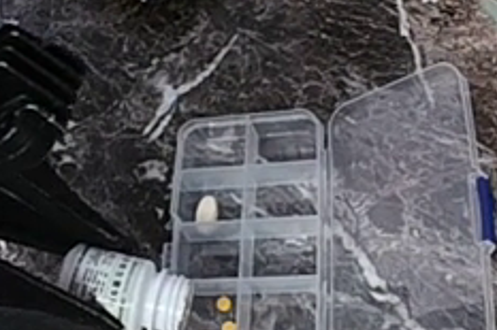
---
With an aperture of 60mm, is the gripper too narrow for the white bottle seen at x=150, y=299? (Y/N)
N.
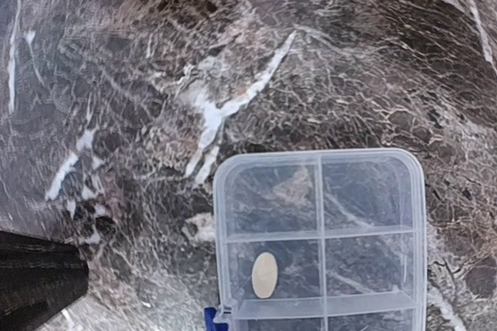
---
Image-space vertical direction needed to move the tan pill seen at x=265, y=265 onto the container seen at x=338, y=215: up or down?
Up.
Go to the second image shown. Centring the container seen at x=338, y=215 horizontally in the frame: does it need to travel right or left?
Left.
